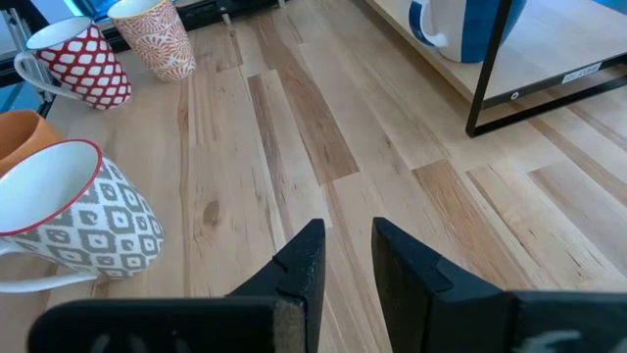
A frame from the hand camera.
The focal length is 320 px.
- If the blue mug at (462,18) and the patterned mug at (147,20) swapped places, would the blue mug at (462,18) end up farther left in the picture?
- Yes
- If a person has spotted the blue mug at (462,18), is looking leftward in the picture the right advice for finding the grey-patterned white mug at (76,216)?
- Yes
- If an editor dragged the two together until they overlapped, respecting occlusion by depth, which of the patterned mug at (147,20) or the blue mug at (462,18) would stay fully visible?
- The blue mug
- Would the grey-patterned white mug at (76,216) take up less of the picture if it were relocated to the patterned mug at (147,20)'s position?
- Yes
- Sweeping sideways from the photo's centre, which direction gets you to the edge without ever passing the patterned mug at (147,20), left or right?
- Right
